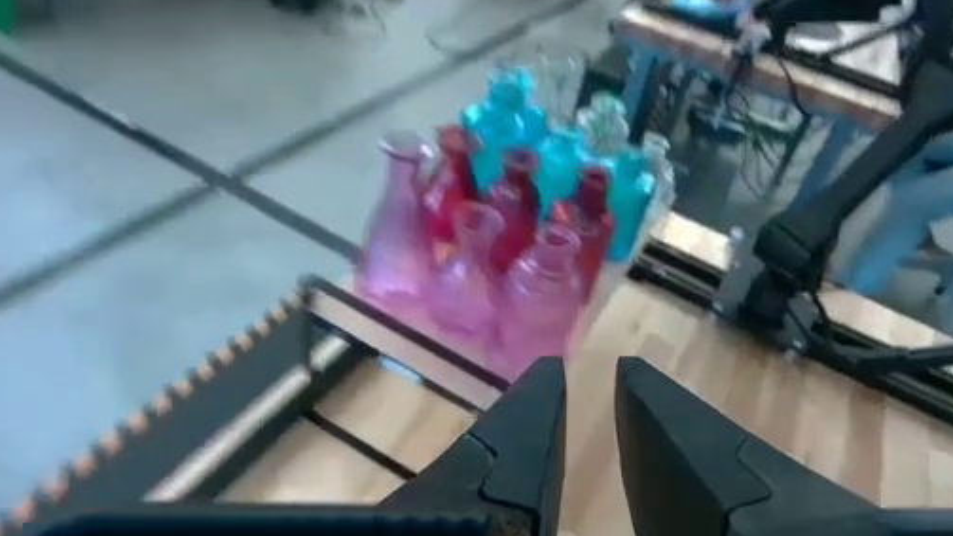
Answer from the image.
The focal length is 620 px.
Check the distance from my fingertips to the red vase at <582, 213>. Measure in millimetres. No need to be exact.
396
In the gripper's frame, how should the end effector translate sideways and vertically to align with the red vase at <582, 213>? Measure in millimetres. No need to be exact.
right 21, down 65
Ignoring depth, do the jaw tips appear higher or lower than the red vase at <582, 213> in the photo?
lower
